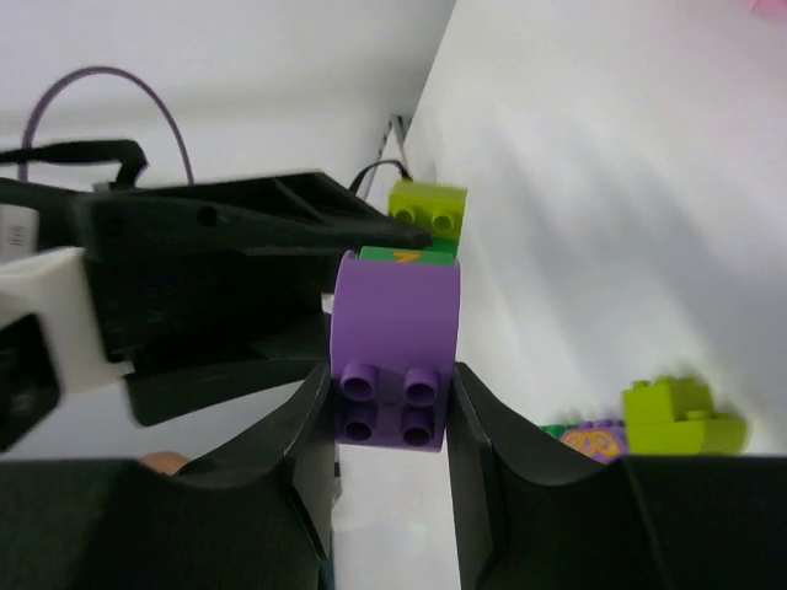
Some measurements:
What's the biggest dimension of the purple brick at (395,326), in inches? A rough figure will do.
2 in

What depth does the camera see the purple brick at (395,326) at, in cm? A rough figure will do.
12 cm

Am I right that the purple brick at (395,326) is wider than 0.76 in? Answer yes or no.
Yes

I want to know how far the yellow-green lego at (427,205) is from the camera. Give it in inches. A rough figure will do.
8 in

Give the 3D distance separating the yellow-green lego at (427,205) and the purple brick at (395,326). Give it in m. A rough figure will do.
0.09 m

